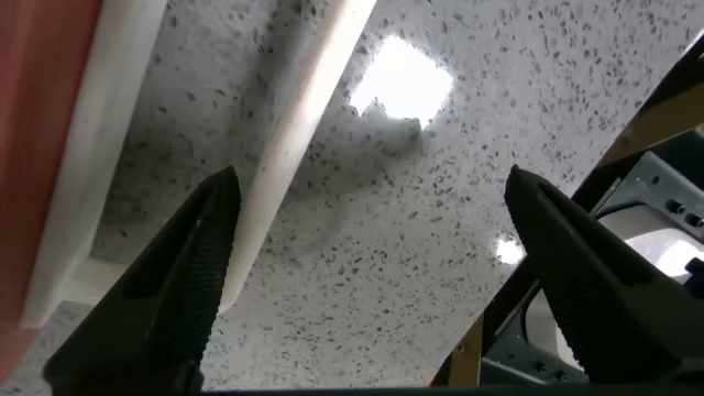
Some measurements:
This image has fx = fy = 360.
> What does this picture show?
It shows a close-up view from a gripper with two dark fingers over a speckled surface, with a pale bar by the left finger.
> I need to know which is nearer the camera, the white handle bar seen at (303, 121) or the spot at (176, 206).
white handle bar seen at (303, 121)
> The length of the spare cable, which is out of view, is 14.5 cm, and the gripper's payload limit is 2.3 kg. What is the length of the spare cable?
The spare cable is 14.5 cm long.
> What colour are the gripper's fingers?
Black
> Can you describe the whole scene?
Two dark gripper fingers reach in from the bottom of the view, over a shiny grey speckled surface that reflects bright light. A pale bar runs diagonally beside the left finger, next to a reddish-brown object with a pale edge on the far left. On the right, beyond the edge of the speckled surface, there are some dark, brown and white parts.
